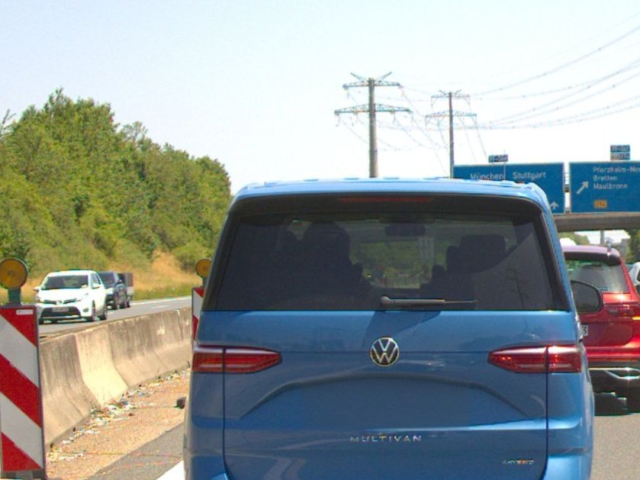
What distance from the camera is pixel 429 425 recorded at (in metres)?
11.5

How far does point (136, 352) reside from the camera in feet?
97.8

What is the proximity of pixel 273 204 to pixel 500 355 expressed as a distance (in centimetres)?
122

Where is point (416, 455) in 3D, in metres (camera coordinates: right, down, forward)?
(0.42, 0.94, 11.51)

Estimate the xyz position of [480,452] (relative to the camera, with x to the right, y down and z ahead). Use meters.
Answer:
(0.71, 0.93, 11.50)

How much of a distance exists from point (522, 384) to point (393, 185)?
1172mm

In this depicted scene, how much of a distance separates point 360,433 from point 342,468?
17cm

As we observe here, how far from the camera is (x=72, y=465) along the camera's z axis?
18984 millimetres

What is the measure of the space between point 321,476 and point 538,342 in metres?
1.12

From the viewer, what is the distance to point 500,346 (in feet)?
37.7

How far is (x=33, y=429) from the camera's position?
16.4 meters

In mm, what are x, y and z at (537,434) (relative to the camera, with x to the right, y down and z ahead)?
(958, 855, 11510)

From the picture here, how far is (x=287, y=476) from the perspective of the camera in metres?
11.6

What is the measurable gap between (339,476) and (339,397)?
420 mm

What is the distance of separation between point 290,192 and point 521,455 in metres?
1.60

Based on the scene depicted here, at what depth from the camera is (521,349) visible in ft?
37.7

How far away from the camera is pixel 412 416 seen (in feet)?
38.0

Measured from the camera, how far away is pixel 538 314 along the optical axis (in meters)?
11.5
